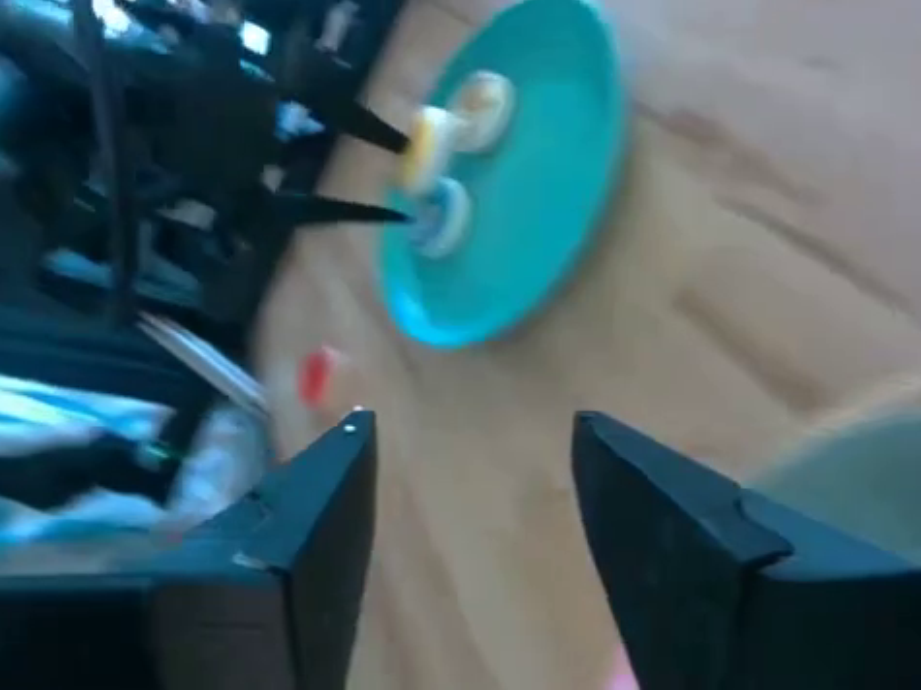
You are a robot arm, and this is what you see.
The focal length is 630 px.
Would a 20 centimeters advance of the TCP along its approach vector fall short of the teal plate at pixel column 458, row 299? Yes.
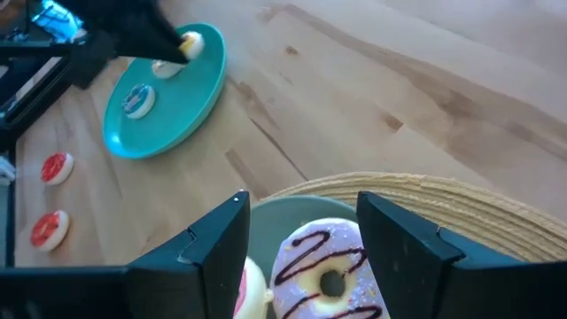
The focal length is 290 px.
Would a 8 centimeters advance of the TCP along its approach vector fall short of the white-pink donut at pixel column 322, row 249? No.
